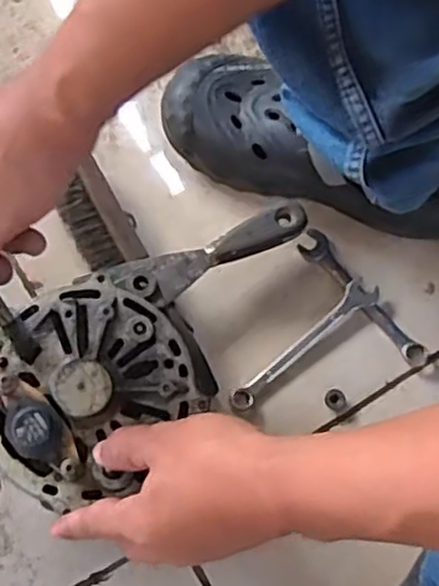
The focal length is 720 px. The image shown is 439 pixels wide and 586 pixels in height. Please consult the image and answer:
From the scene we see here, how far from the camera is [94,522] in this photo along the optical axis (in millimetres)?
389

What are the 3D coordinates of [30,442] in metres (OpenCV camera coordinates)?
(-0.111, 0.088, 0.413)

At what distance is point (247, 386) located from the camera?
0.594 m

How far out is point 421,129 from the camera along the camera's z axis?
0.498m

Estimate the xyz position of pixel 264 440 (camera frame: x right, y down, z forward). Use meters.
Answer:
(0.021, 0.068, 0.335)

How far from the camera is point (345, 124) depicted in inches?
18.44

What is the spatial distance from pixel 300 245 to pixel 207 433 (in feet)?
1.016

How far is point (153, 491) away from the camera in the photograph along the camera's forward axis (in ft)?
1.155

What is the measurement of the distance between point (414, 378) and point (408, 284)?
0.080m

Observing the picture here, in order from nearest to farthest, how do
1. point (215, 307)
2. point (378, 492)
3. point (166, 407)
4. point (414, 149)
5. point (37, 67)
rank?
1. point (378, 492)
2. point (37, 67)
3. point (166, 407)
4. point (414, 149)
5. point (215, 307)

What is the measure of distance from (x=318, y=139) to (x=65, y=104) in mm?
254

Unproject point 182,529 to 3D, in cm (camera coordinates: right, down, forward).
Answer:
(-1.8, 11.3, 34.2)

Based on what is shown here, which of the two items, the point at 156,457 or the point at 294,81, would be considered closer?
the point at 156,457

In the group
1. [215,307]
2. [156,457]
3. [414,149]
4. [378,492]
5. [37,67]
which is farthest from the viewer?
[215,307]

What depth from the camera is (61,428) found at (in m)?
0.424

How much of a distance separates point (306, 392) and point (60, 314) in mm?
240

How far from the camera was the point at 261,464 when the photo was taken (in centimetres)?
32.4

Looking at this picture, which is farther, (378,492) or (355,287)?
(355,287)

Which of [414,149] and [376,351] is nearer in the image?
[414,149]

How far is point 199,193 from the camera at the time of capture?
646mm

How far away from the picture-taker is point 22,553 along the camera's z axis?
0.552 meters

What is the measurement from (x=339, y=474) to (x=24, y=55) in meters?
0.526

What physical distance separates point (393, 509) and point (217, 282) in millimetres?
354
